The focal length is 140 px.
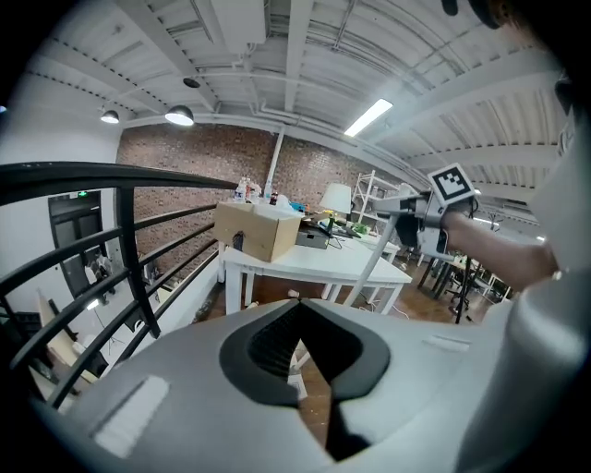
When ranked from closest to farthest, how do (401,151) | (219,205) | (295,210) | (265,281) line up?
1. (219,205)
2. (295,210)
3. (265,281)
4. (401,151)

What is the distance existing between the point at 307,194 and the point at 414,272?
10.907ft

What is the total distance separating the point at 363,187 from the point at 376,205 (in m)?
3.708

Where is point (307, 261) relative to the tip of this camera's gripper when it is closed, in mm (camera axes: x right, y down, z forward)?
(36, 51, 392)

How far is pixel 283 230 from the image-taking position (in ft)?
1.455

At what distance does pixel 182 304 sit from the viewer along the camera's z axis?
75.4 centimetres

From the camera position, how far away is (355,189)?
340.1cm

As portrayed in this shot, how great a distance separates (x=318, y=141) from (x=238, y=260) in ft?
11.666

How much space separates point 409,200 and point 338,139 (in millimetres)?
3748

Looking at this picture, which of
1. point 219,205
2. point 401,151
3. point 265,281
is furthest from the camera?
point 401,151

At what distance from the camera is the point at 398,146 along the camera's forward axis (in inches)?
111.55

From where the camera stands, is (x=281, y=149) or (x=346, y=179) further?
(x=346, y=179)

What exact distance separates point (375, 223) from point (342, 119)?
2.821 m

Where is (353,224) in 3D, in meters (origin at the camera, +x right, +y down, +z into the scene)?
(0.742, -0.121, 1.740)

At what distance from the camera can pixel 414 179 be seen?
3.509 m

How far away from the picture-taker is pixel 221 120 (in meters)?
2.627

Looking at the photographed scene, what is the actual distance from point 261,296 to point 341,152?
356.8cm

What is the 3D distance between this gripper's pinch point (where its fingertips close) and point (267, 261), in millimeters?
333

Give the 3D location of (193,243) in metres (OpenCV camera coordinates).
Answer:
(-2.806, 0.277, 3.348)

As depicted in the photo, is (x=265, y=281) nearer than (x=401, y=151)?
Yes

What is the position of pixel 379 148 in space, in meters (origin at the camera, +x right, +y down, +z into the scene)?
(1.965, -1.992, 2.699)

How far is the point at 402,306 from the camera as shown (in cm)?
151.5

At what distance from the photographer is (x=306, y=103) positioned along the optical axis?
7.691ft

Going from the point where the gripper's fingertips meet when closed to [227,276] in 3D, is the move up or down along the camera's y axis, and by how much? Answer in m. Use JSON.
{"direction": "down", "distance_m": 0.103}

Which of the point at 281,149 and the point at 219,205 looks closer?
the point at 219,205

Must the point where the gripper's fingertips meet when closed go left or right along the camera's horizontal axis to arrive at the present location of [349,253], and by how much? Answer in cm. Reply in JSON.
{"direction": "right", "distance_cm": 27.8}

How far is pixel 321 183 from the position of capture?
10.910 ft
